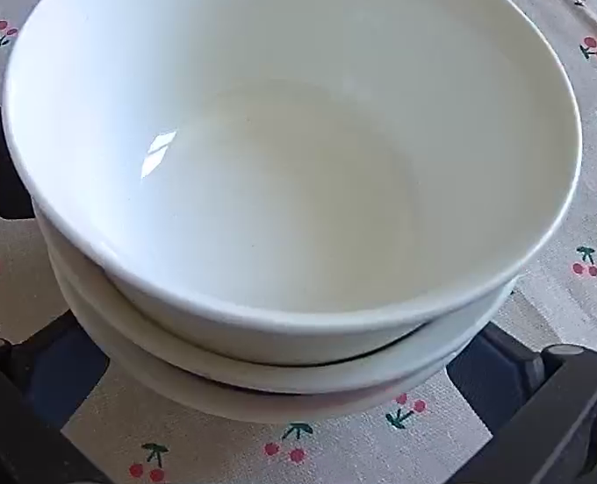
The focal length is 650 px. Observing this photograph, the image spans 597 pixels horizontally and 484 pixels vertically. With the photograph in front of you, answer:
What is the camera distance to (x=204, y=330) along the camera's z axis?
88 millimetres

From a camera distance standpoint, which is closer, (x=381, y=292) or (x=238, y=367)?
(x=238, y=367)

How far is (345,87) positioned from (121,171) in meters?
0.06

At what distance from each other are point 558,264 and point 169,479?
0.14 metres

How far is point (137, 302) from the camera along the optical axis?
90 mm

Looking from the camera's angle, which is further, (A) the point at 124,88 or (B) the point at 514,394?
(A) the point at 124,88

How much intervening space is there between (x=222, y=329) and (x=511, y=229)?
55 millimetres

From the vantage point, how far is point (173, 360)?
9.3 centimetres

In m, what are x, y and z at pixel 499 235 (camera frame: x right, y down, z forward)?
(0.036, -0.001, 0.113)

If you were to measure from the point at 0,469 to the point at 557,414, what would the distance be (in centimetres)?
6.7

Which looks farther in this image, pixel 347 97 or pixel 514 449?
pixel 347 97

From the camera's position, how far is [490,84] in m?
0.13

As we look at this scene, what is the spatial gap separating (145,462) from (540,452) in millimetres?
132

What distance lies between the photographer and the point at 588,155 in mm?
232

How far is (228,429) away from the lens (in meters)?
0.18

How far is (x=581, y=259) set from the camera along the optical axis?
8.27 inches

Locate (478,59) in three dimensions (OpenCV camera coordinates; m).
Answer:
(0.038, -0.038, 0.131)

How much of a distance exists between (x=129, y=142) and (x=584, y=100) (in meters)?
0.19

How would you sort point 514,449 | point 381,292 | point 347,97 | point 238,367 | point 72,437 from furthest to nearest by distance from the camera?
1. point 72,437
2. point 347,97
3. point 381,292
4. point 238,367
5. point 514,449

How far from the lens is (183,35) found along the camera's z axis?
136mm

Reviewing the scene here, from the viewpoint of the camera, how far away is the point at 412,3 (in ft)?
0.45

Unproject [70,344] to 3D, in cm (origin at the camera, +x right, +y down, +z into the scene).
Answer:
(-4.1, 1.9, 11.2)

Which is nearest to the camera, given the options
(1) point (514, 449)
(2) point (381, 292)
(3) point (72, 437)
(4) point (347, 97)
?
(1) point (514, 449)
